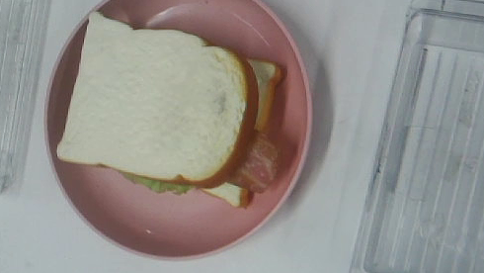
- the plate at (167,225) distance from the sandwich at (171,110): 0.098 meters.
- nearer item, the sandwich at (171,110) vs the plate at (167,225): The sandwich.
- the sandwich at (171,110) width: 0.137 meters.
